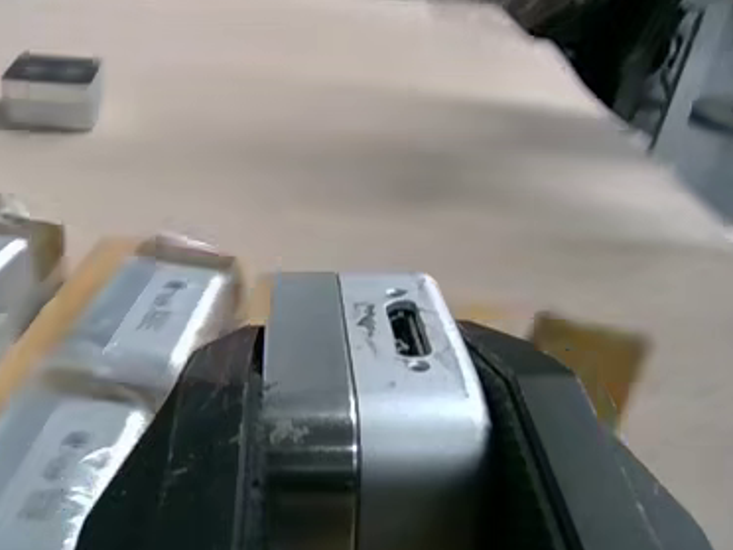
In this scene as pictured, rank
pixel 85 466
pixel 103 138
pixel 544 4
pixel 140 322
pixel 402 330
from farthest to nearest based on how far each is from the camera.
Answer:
pixel 544 4 > pixel 103 138 > pixel 140 322 > pixel 85 466 > pixel 402 330

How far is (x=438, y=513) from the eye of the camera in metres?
0.073

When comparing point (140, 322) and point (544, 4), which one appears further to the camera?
point (544, 4)

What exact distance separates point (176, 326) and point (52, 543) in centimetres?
5.5

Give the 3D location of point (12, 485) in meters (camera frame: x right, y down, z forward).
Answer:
(-0.051, 0.031, 0.108)

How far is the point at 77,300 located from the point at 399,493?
11.9cm

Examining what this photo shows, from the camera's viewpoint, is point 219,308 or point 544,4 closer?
point 219,308

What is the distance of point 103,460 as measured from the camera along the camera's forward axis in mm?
114

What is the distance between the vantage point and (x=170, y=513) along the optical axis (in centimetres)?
6.0

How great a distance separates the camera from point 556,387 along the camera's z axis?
0.254ft

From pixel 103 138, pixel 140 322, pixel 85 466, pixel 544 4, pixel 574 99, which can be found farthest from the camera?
pixel 544 4

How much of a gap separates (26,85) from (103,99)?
0.161 feet

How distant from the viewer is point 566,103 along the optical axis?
18.92 inches

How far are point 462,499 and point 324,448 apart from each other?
0.045 feet

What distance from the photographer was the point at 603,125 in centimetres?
45.1

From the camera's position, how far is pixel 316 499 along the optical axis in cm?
7.2

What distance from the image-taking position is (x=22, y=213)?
179 millimetres

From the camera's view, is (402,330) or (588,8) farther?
(588,8)

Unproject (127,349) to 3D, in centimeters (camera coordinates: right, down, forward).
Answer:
(-4.4, 1.4, 13.9)

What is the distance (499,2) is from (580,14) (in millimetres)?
101

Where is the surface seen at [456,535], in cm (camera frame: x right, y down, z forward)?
(0.8, 2.5, 7.4)

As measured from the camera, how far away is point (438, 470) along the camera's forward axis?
0.072 meters

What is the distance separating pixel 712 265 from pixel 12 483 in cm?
28.1
